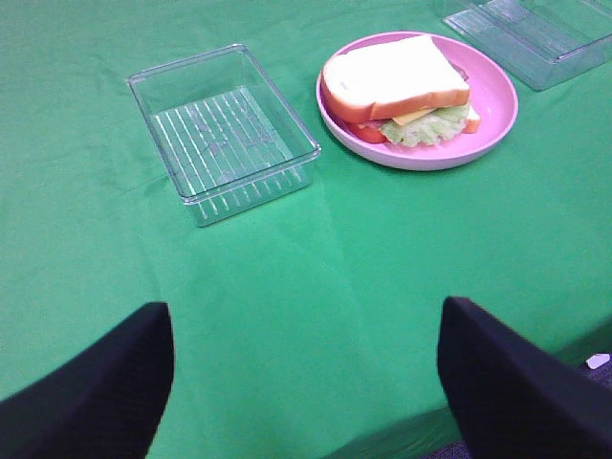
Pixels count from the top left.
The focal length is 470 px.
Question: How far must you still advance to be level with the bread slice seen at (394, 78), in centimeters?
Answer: 38.7

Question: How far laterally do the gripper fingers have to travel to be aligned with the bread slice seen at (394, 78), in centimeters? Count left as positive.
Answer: -9.6

